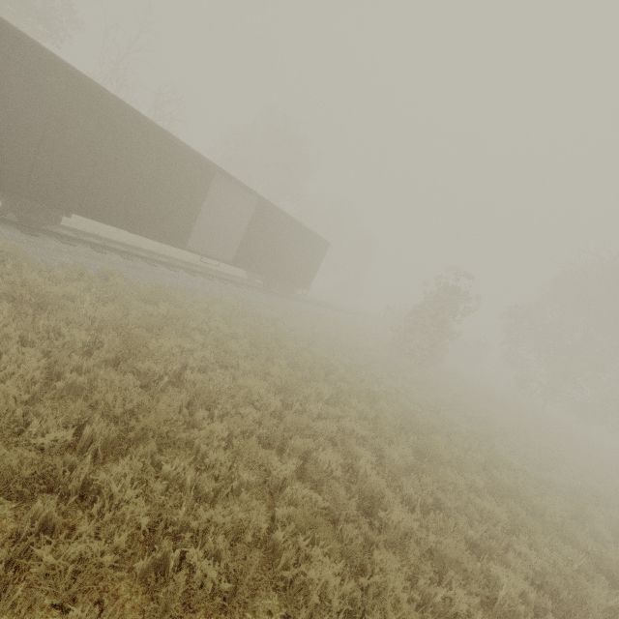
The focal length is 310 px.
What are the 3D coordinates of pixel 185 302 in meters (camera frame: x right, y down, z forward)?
(-4.62, -0.27, 11.50)

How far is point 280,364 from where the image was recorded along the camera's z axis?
9.83 meters

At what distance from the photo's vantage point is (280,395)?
7770 millimetres

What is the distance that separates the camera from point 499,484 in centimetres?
801

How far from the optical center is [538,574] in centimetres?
584

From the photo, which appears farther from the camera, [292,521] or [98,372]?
[98,372]

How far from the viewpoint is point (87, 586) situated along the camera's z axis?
2633 mm

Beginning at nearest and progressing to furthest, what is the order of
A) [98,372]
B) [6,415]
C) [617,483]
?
[6,415], [98,372], [617,483]

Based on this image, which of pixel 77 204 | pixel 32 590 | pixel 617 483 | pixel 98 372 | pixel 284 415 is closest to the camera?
pixel 32 590

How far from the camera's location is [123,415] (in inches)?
198

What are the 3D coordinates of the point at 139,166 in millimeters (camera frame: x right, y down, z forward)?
(-5681, -4775, 10359)

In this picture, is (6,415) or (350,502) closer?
(6,415)

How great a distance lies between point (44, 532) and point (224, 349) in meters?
5.59

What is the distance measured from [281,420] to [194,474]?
9.72ft

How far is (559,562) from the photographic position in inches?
240

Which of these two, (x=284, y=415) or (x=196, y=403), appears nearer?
(x=196, y=403)

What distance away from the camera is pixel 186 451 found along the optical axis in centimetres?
496

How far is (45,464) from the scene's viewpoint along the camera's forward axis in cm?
355

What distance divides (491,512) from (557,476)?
5.57 metres

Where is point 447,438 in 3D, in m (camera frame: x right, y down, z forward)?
(4.94, 4.62, 11.09)

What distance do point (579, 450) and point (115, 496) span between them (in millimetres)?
24585

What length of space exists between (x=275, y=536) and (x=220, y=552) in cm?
79
